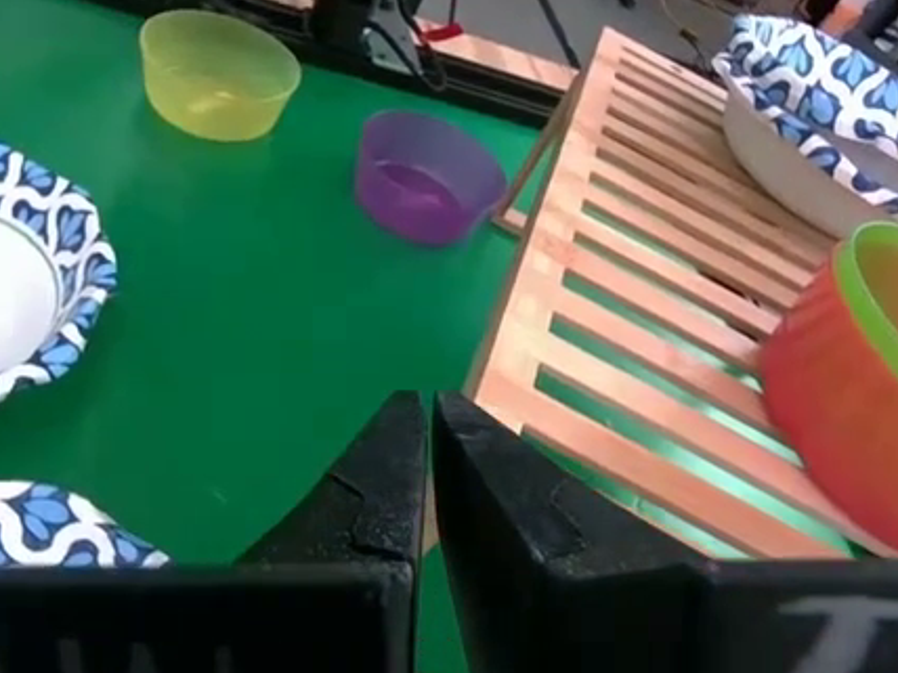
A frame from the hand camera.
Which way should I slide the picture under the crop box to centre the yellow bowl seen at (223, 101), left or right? Right.
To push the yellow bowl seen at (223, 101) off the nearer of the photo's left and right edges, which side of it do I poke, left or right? Right.
